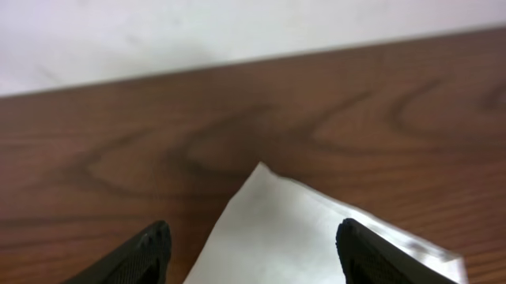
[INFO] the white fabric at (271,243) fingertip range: 10 centimetres
